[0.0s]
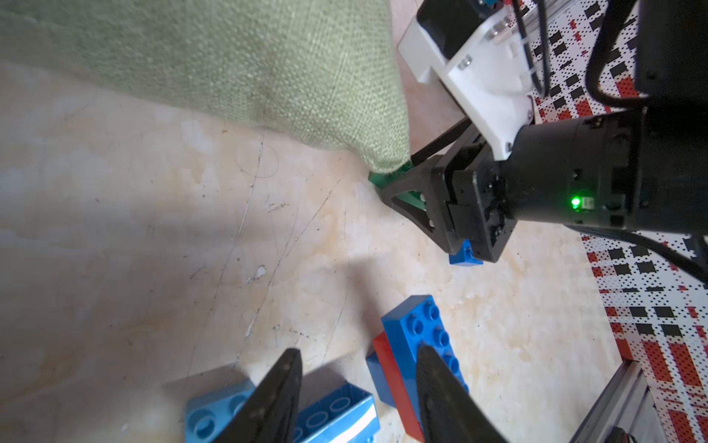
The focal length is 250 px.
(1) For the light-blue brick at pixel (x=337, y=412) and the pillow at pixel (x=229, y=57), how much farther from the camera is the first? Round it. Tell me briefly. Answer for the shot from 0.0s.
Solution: 2 inches more distance.
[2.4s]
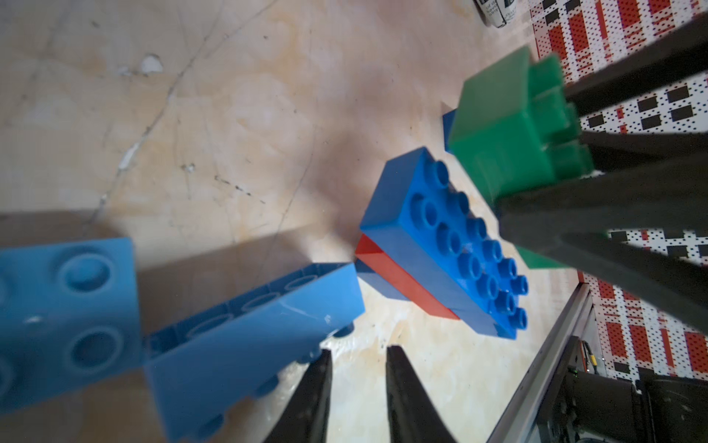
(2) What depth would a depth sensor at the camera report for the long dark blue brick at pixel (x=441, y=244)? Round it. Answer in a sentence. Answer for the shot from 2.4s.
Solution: It's about 3 inches away.
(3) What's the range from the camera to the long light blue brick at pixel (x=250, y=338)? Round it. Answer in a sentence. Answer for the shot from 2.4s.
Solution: I'd say 3 inches.
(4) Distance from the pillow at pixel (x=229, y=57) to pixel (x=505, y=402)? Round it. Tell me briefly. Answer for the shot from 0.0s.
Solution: Somewhere around 14 inches.
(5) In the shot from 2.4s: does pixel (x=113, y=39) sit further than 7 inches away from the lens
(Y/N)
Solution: N
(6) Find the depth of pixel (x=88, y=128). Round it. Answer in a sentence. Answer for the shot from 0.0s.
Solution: The depth is 5 inches.
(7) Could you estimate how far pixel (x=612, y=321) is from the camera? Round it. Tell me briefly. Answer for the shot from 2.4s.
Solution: Maybe 20 inches.
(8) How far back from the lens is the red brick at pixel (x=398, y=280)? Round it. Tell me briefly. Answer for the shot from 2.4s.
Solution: About 4 inches from the camera.
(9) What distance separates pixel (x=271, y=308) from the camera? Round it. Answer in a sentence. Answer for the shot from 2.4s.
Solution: It's about 3 inches away.
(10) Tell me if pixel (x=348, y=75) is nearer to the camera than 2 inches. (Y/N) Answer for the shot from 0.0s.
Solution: N
